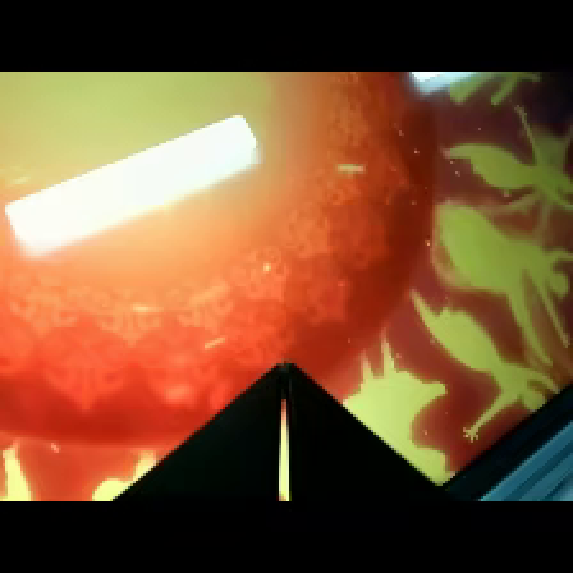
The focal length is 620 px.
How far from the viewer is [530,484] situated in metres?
0.58

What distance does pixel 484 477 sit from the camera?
0.57 metres

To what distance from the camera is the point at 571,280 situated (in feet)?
2.02
